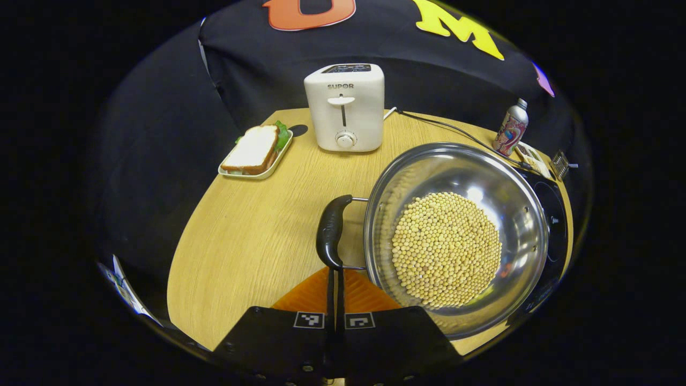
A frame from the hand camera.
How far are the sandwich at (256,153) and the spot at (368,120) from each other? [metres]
Approx. 0.196 m
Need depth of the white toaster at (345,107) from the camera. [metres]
Approx. 0.212 m
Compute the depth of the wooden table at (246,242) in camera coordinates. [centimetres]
Approx. 20.8 cm
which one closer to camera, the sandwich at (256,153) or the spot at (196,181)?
The sandwich at (256,153)
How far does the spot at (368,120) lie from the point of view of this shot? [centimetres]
Approx. 23.1 cm
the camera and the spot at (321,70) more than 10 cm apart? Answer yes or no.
Yes
